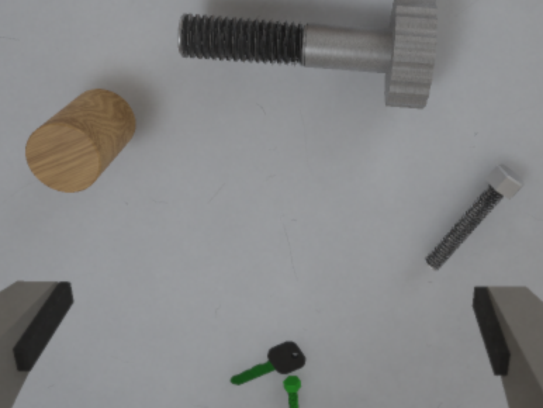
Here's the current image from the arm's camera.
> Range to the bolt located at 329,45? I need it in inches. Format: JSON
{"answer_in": 10.9}
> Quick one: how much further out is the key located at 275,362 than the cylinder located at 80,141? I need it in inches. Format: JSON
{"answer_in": 4.1}
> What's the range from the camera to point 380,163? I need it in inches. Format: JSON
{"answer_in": 13.1}
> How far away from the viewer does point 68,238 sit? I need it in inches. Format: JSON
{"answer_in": 14.8}
